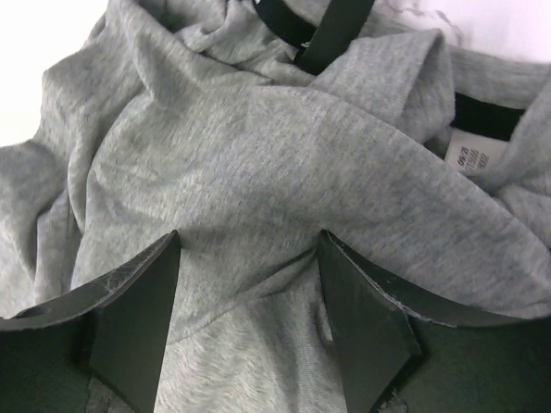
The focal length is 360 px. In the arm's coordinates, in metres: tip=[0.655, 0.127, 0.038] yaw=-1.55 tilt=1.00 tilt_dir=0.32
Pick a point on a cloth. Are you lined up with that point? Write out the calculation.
Cloth: pixel (264, 144)
Where the gripper would land if lowered vertically: (248, 242)
Offset right in the picture: about 0.011 m
Offset up in the picture: about 0.039 m
Picture right, in the arm's axes = (cos(yaw), sin(yaw)) = (cos(-1.55), sin(-1.55)) = (0.021, -1.000)
Picture up, in the arm's axes = (-sin(yaw), cos(yaw)) = (1.000, 0.021)
Move = offset right * picture right + offset up * picture up = 0.011 * (0.021, -1.000) + 0.039 * (1.000, 0.021) = (0.039, -0.010) m
Target = tip + move = (0.655, 0.127) + (0.039, -0.010) = (0.694, 0.117) m
Length of the move = sqrt(0.039^2 + (-0.010)^2) = 0.040 m
Lined up (within 0.02 m)? 0.040 >= 0.02, so no
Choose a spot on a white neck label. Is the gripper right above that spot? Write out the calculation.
White neck label: pixel (468, 158)
Where the gripper would land if lowered vertically: (248, 242)
Offset right in the picture: about 0.083 m
Offset up in the picture: about 0.031 m
Picture right, in the arm's axes = (cos(yaw), sin(yaw)) = (cos(-1.55), sin(-1.55)) = (0.021, -1.000)
Picture up, in the arm's axes = (-sin(yaw), cos(yaw)) = (1.000, 0.021)
Move = offset right * picture right + offset up * picture up = 0.083 * (0.021, -1.000) + 0.031 * (1.000, 0.021) = (0.033, -0.082) m
Target = tip + move = (0.655, 0.127) + (0.033, -0.082) = (0.688, 0.045) m
Length of the move = sqrt(0.033^2 + (-0.082)^2) = 0.088 m
Lined up (within 0.02 m)? 0.088 >= 0.02, so no
